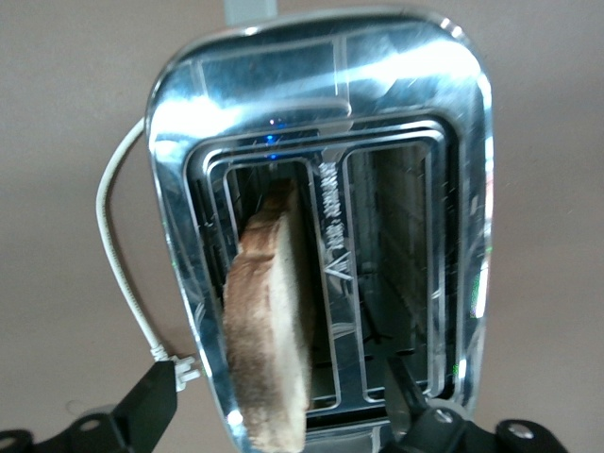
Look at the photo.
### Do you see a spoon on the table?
No, there isn't one.

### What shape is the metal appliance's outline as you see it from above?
A rounded rectangle.

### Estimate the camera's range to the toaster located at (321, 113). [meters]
0.146 meters

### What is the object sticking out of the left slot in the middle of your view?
It is a slice of bread.

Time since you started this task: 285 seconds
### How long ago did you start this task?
285 seconds ago.

